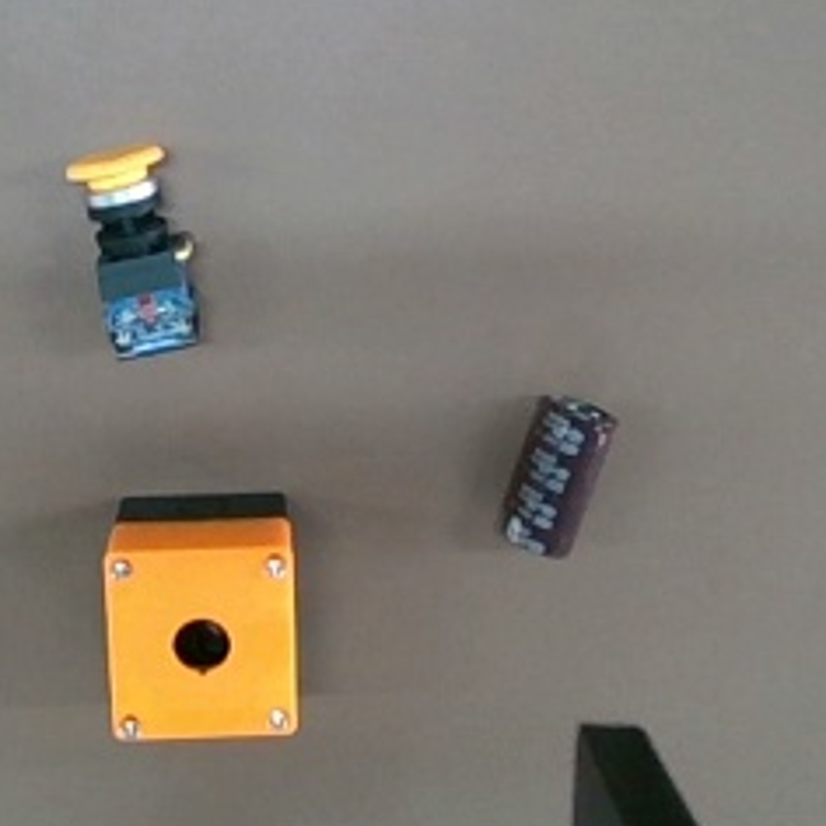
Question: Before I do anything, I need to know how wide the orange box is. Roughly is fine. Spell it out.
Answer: Seven centimetres.

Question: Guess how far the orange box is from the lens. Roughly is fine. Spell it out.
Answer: Fifty-three centimetres.

